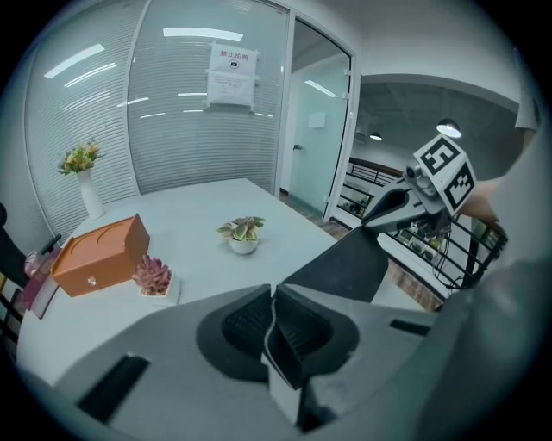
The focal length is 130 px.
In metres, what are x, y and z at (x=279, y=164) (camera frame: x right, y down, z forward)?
(0.044, -0.504, 1.103)

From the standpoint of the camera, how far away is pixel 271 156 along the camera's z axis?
1.05 meters

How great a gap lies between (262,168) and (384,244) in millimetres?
1734

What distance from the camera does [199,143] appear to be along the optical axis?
0.72m

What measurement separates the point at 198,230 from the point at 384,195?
0.44m

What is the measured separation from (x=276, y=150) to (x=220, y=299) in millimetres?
1168

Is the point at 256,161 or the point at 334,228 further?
the point at 334,228

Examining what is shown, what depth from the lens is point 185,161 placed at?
2.404 ft

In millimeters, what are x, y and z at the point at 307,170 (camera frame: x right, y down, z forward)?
(546, -828, 2018)

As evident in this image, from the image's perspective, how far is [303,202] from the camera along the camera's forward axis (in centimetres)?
228.7

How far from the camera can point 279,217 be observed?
1.378 ft

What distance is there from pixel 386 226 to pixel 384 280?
5.64 inches

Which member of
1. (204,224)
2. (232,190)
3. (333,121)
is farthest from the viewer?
(333,121)

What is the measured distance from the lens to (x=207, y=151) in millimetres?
777

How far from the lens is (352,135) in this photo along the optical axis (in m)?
1.34

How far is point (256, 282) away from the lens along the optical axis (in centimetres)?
21.8

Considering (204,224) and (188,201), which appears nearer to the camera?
(204,224)
